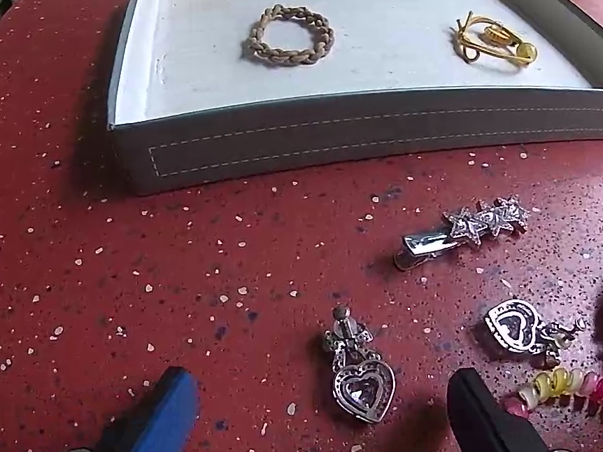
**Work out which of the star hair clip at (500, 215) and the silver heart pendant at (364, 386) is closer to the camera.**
The silver heart pendant.

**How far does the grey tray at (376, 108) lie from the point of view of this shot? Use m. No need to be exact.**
0.15 metres.

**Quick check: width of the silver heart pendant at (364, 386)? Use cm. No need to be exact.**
2 centimetres.

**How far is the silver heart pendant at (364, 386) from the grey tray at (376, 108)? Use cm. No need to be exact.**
10 centimetres.

